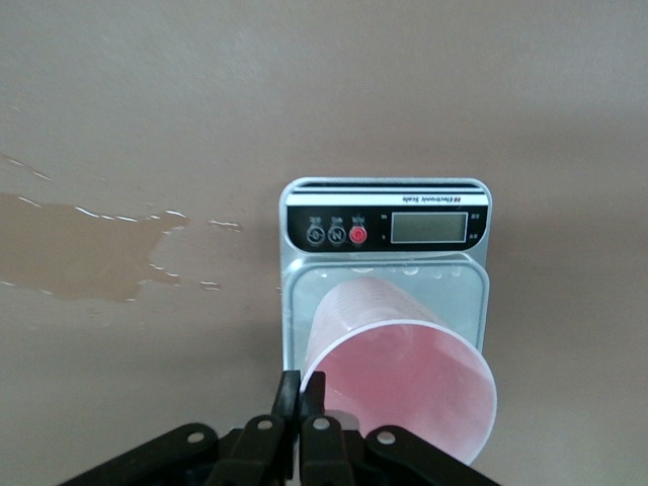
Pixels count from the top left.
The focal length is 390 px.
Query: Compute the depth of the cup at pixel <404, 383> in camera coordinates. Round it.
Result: Around 21 centimeters.
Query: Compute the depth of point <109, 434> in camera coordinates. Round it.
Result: Around 32 centimeters.
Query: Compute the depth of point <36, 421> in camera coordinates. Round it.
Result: Around 31 centimeters.
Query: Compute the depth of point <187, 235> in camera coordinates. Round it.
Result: Around 28 centimeters.
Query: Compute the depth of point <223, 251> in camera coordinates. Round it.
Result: Around 29 centimeters.
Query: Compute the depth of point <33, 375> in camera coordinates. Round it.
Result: Around 30 centimeters.
